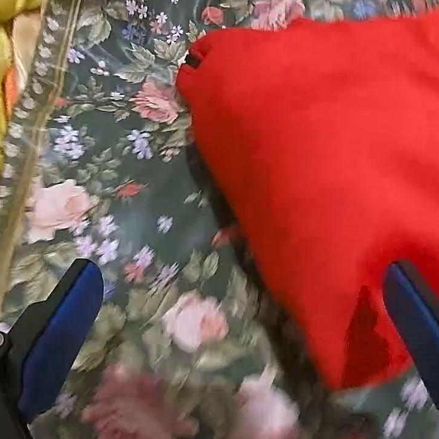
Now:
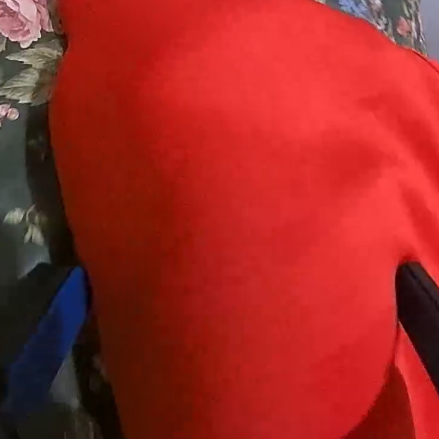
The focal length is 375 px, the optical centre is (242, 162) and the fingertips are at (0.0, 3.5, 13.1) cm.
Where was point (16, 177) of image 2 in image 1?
[187, 179]
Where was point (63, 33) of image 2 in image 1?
[188, 108]
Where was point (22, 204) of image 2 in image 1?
[194, 191]
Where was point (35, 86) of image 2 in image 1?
[184, 137]
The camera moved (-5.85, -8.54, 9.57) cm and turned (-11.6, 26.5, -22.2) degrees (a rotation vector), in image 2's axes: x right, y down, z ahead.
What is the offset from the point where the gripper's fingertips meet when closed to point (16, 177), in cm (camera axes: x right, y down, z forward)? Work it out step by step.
Same point in image 1: (187, 179)
Lens distortion: large, but it has little effect on this depth
With the camera's turn undone = (187, 179) rotated by (11.6, -26.5, 22.2) degrees = (-4, 32)
Parallax in y = 32 - 177 = -145 px
Pixels from centre = 32 - 162 = -130 px
Depth = (focal length · move down - pixels from centre · move ahead) / parallax = (375 · (-8.54) - (-130) · 9.57) / (-145) = (-3202.5 - (-1244.1)) / (-145) = -1958.4 / (-145) = 13.5 cm
Right of the camera ≈ -9.4 cm
Down from the camera ≈ 0.6 cm
From the fingertips = (right, down, depth) - fingertips = (-9.4, 0.6, 13.5) - (0.0, 3.5, 13.1) = (-9.4, -2.9, 0.4) cm
Would closing now pinch that exact spot? no
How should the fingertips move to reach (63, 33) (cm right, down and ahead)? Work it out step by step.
Same point in image 1: (188, 108)
Lens distortion: too large to triangulate
Depth ≈ 17.9 cm
Right of the camera ≈ -9.7 cm
Down from the camera ≈ -7.0 cm
From the fingertips = (right, down, depth) - fingertips = (-9.7, -7.0, 17.9) - (0.0, 3.5, 13.1) = (-9.7, -10.5, 4.8) cm
Would closing now pinch that exact spot? no
